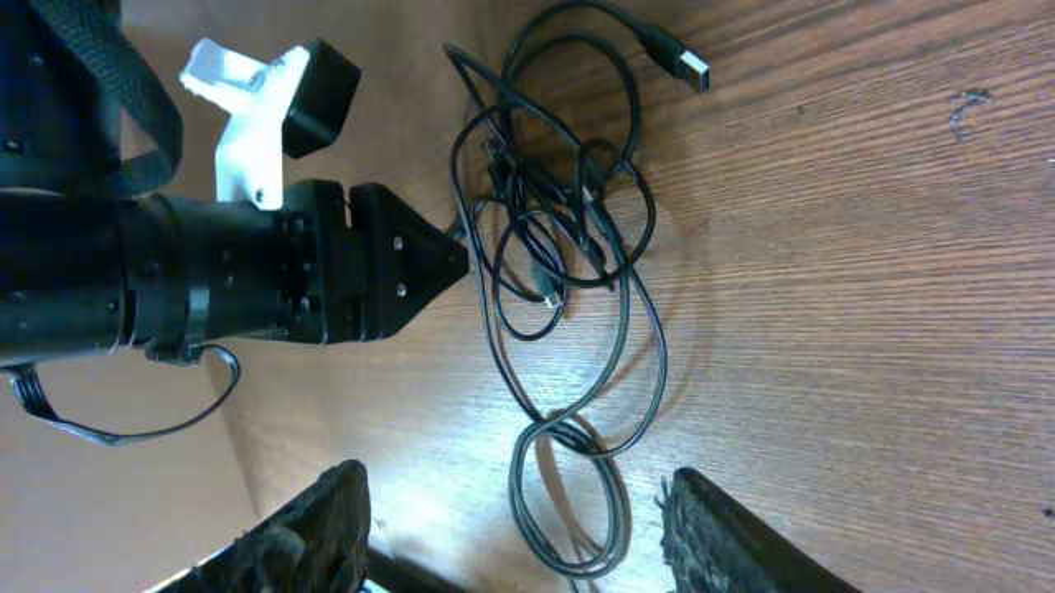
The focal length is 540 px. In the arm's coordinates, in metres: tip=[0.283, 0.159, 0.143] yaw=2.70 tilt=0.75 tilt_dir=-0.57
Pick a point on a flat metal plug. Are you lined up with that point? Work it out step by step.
Flat metal plug: at (684, 66)
Spot straight below the gripper: (802, 290)
Error right in the picture ≈ -0.055 m
Error up in the picture ≈ 0.079 m
Picture right, in the arm's axes = (cos(yaw), sin(yaw)) = (cos(2.70), sin(2.70)) = (-0.904, 0.427)
Picture up, in the arm's axes = (-sin(yaw), cos(yaw)) = (-0.427, -0.904)
Move = error right × picture right + error up × picture up = -0.055 × (-0.904, 0.427) + 0.079 × (-0.427, -0.904) = (0.016, -0.095) m
Goal = tip + move = (0.283, 0.159) + (0.016, -0.095) = (0.299, 0.064) m
Length of the move = √(0.016² + (-0.095)²) = 0.096 m
Lined up (within 0.02 m)? 0.096 ≥ 0.02, so no
